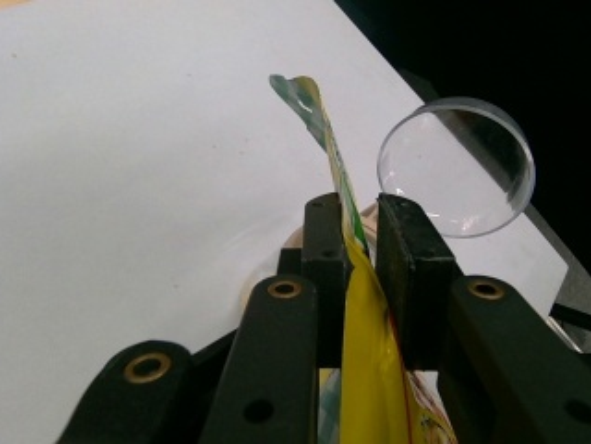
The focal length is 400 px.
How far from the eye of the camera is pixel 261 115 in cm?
35.6

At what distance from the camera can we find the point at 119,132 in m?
0.300

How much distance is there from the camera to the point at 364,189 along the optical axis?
370 mm

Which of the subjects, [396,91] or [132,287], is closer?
[132,287]

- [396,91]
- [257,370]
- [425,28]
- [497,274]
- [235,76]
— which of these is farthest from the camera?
[425,28]

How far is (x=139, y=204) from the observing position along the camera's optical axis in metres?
0.286

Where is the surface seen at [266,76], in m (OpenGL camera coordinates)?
(-0.026, 0.135, -0.375)

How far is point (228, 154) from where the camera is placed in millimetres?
328

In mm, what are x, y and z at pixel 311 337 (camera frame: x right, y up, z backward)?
(3, -18, -64)

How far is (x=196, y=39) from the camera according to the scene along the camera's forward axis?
359mm

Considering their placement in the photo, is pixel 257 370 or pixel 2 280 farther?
pixel 2 280

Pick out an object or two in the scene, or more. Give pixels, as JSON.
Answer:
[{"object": "clear cup", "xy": [457, 169]}]

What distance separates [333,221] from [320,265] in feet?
0.069

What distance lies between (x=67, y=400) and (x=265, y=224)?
16.7 cm

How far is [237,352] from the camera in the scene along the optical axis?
61mm

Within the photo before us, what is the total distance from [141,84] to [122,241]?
0.131 m

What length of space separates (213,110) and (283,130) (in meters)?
0.063

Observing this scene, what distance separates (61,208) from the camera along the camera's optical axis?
26.6 cm
